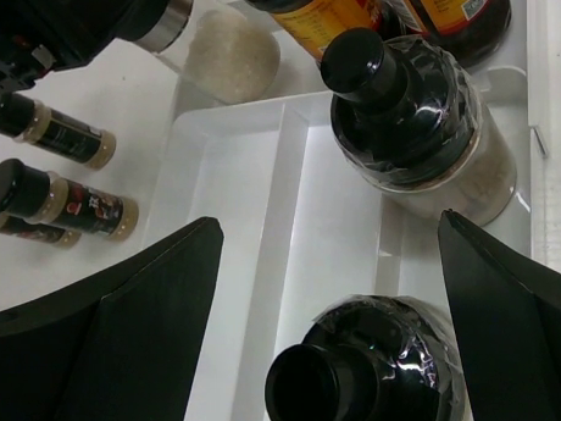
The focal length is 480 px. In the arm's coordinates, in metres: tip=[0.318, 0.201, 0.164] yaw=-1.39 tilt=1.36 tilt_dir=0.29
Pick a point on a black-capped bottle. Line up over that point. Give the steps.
Black-capped bottle: pixel (373, 386)
Going straight down, the gripper lands at: (463, 297)
Offset right in the picture ≈ 0.004 m
Offset up in the picture ≈ -0.045 m
Picture right, in the arm's axes = (cos(yaw), sin(yaw)) = (cos(-1.39), sin(-1.39)) = (0.180, -0.984)
Picture up, in the arm's axes = (-sin(yaw), cos(yaw)) = (0.984, 0.180)
Move = offset right * picture right + offset up * picture up = 0.004 * (0.180, -0.984) + (-0.045) * (0.984, 0.180) = (-0.044, -0.012) m
Target = tip + move = (0.318, 0.201) + (-0.044, -0.012) = (0.274, 0.189) m
Length of the move = sqrt((-0.044)^2 + (-0.012)^2) = 0.046 m
Lined up before moving (within 0.02 m)? 0.046 >= 0.02, so no
